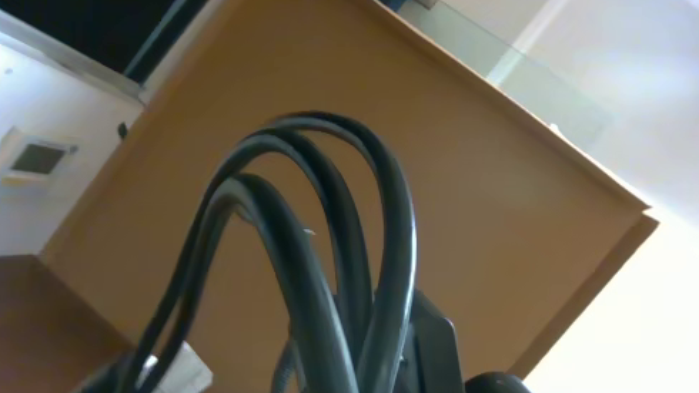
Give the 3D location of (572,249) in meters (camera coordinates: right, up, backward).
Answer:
(0.386, -0.092, -0.781)

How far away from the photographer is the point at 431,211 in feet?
2.71

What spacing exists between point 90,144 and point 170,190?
0.523 ft

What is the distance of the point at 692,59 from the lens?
5.679 ft

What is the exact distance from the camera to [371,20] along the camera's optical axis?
86.9 centimetres

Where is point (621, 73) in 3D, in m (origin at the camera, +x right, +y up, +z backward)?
(1.061, 0.482, -1.768)

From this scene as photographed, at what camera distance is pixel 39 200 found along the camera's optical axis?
2.788ft

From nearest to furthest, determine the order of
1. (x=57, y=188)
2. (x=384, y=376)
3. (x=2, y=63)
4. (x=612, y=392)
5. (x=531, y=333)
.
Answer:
(x=384, y=376) → (x=2, y=63) → (x=531, y=333) → (x=57, y=188) → (x=612, y=392)

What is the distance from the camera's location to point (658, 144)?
173.1cm

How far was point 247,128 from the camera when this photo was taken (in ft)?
2.95

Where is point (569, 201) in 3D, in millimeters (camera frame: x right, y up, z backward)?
(382, -9, -786)

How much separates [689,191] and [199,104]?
5.852ft

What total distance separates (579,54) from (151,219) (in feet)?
5.50

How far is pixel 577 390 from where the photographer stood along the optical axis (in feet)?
5.59

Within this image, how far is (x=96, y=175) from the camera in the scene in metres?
0.94

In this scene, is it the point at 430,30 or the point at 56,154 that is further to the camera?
the point at 430,30

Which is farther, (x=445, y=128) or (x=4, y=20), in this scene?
(x=445, y=128)

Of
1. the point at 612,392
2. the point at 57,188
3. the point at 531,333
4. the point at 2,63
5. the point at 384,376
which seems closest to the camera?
the point at 384,376

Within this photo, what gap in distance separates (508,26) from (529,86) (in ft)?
0.85

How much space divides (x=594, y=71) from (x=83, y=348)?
6.171 feet

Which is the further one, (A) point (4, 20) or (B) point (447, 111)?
(B) point (447, 111)

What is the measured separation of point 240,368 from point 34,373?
0.33 meters

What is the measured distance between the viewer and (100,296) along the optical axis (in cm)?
92.7
